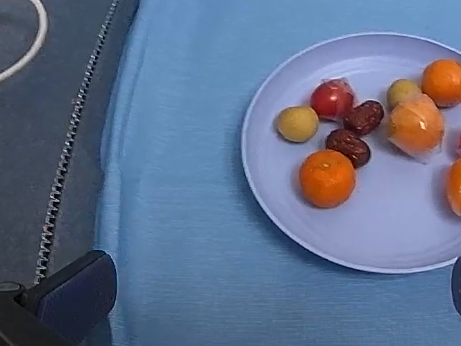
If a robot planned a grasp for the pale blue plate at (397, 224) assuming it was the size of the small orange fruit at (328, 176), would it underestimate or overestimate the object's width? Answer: underestimate
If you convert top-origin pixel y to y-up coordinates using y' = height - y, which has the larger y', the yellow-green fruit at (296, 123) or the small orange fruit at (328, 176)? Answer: the yellow-green fruit
